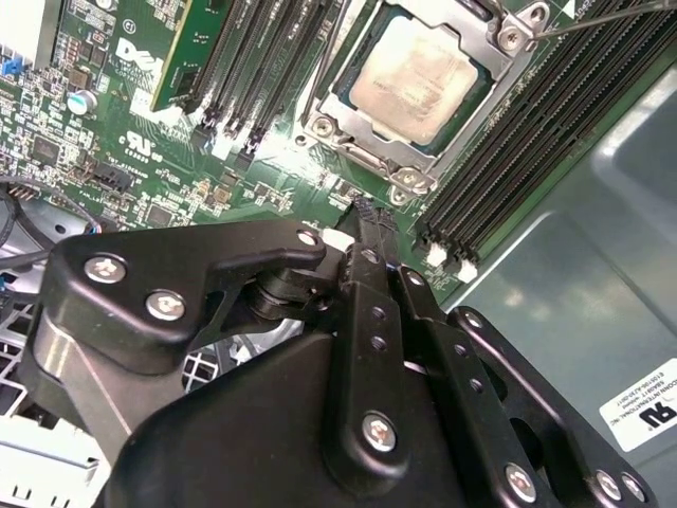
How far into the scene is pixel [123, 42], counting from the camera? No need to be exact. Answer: About 17 cm.
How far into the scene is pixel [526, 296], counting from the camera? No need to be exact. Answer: About 20 cm.
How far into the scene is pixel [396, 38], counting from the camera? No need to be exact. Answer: About 16 cm.
